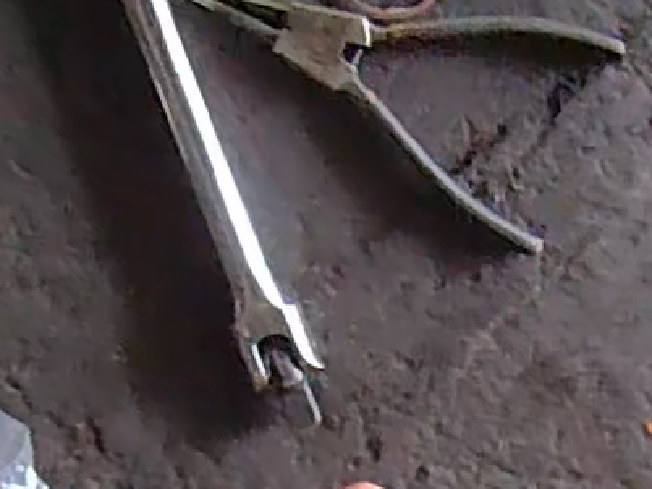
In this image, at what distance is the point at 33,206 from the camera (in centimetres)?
41.5

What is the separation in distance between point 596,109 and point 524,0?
0.054 meters

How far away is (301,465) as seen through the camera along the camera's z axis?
0.424 m

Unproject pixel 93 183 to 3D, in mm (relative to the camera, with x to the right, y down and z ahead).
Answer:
(-93, -24, 414)

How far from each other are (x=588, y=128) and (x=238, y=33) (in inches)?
5.77

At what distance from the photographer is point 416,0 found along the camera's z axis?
403 mm

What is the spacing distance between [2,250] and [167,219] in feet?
0.219

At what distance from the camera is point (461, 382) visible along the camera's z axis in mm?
420

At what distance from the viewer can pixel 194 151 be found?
15.59 inches

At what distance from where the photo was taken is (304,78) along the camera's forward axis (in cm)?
40.4

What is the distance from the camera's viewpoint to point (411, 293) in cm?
41.5

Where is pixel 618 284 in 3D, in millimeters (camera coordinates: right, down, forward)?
(124, 17, 415)

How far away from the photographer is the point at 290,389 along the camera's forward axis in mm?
402

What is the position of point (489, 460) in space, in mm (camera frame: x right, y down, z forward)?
(69, 92, 424)

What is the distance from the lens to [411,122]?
1.330 ft

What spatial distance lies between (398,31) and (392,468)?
18.2cm

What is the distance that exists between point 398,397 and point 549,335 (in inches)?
2.69

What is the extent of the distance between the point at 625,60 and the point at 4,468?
0.299 meters
